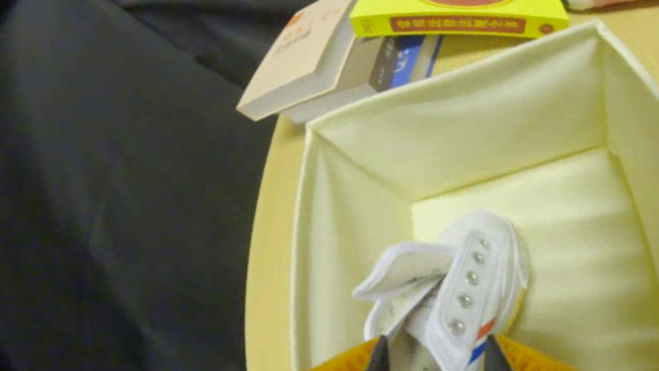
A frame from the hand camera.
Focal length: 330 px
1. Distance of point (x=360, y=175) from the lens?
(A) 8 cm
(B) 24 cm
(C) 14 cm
B
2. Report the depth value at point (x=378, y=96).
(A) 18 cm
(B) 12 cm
A
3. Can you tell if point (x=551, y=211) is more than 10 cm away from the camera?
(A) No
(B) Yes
B
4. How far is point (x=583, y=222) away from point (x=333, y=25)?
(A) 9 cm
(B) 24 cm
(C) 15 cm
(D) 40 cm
D
